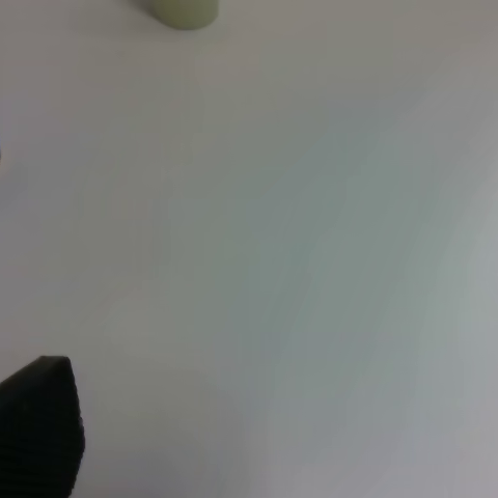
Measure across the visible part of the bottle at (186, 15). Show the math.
True size: about 4.9 cm
Opposite edges: (156, 15), (217, 15)
Size in pixels = 217 - 156 = 61 px
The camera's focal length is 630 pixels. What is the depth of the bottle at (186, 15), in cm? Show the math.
Depth = focal length * true size / size in pixels = 630 * 4.9 / 61 = 50.6 cm
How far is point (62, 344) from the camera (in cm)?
34.1
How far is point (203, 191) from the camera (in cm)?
41.9
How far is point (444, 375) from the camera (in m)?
0.358
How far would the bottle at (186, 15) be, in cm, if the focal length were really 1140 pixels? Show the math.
Depth = focal length * true size / size in pixels = 1140 * 4.9 / 61 = 91.6 cm
